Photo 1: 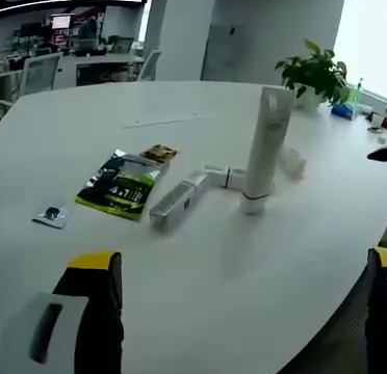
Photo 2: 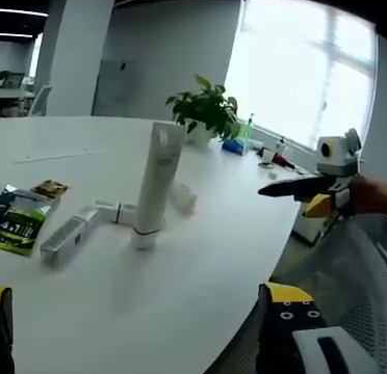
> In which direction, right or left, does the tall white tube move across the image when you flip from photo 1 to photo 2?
left
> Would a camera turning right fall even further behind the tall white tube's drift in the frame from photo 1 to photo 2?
yes
